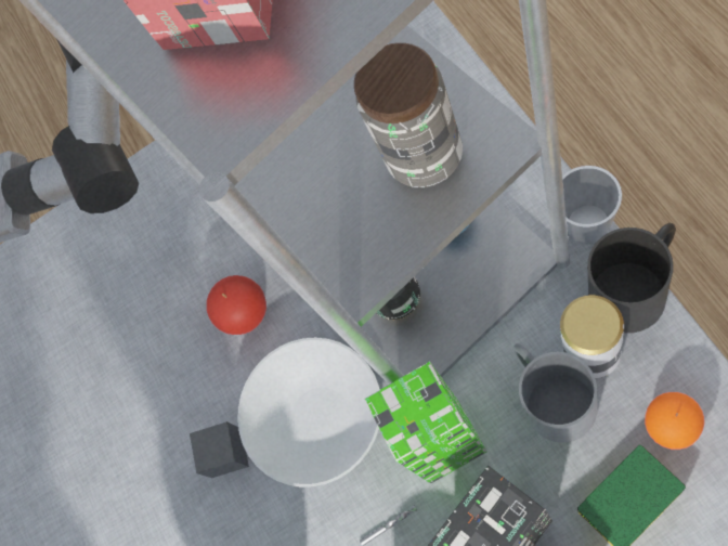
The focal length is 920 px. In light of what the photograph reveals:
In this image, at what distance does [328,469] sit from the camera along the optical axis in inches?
42.97

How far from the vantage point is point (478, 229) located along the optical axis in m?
1.155

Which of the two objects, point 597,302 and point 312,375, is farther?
point 312,375

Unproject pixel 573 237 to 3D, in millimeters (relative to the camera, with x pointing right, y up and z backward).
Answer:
(256, 43, -1122)

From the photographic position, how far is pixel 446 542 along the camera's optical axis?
0.902m

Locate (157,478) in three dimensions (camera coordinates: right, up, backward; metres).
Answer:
(-0.261, -0.260, -1.164)

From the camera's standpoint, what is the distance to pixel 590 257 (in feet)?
3.298

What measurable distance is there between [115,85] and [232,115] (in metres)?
0.247

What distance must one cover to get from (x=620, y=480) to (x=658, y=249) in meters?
0.256

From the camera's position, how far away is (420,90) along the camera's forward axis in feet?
2.365

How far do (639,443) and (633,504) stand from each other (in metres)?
0.080

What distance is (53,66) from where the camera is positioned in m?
2.378

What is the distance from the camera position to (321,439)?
112.5cm

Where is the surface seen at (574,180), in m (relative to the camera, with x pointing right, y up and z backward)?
(0.250, 0.110, -1.087)

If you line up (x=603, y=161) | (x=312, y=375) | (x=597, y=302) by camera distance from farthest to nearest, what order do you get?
(x=603, y=161) → (x=312, y=375) → (x=597, y=302)

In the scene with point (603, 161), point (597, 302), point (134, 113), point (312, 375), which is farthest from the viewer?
point (603, 161)

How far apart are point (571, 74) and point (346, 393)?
1.164m

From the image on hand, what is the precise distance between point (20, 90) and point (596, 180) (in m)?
1.779

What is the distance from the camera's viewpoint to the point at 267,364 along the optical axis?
112.9 centimetres

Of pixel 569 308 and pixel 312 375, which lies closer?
pixel 569 308

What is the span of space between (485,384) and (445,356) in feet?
0.189

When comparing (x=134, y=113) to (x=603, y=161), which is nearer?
(x=134, y=113)

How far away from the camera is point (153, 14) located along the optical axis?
21.07 inches
